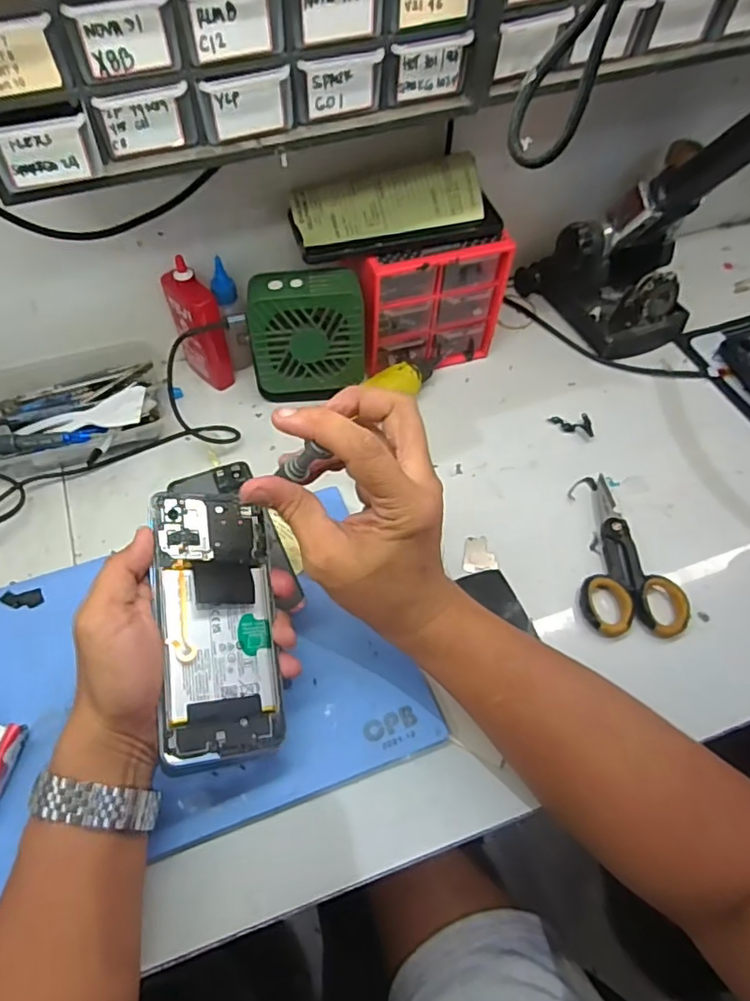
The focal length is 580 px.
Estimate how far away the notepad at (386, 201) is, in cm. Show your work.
Opposite edges: (290, 216), (480, 184)
True size across the view ≈ 16.0 cm
Apparent size = √((480 - 290)² + (216 - 184)²) = 193 px
Distance from the camera = focal length × true size / apparent size = 580 × 16.0 / 193 = 48.1 cm
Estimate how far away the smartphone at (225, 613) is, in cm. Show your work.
Opposite edges: (208, 495), (222, 764)
True size across the view ≈ 16.5 cm
Apparent size = √((222 - 208)² + (764 - 495)²) = 269 px
Distance from the camera = focal length × true size / apparent size = 580 × 16.5 / 269 = 35.6 cm
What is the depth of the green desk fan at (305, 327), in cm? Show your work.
Opposite edges: (307, 269), (306, 401)
True size across the view ≈ 11.9 cm
Apparent size = √((307 - 306)² + (401 - 269)²) = 132 px
Distance from the camera = focal length × true size / apparent size = 580 × 11.9 / 132 = 52.3 cm
